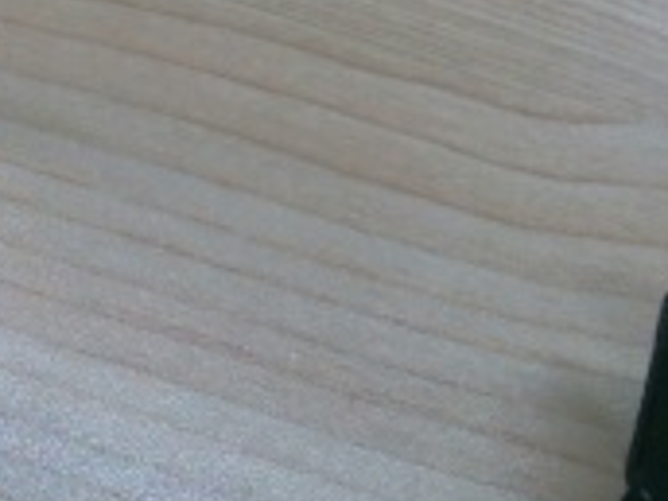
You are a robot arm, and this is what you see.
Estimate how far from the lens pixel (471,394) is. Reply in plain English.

Along the camera's viewing axis, pixel (471,394) is 107 mm out.

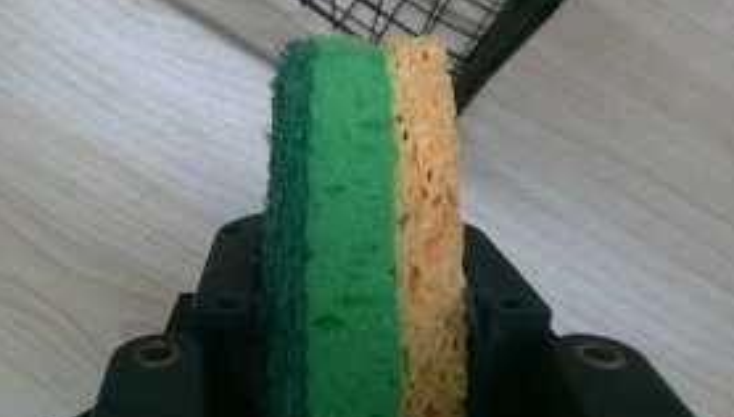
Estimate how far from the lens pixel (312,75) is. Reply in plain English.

Along the camera's viewing axis, pixel (312,75) is 83 mm out.

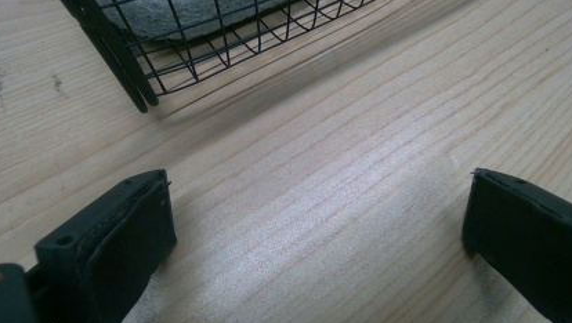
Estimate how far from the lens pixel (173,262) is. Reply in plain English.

Along the camera's viewing axis, pixel (173,262) is 94 mm out.

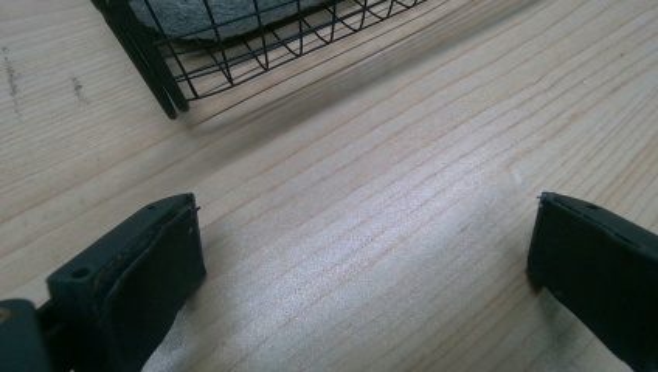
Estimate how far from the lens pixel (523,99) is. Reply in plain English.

Along the camera's viewing axis, pixel (523,99) is 125 mm out.

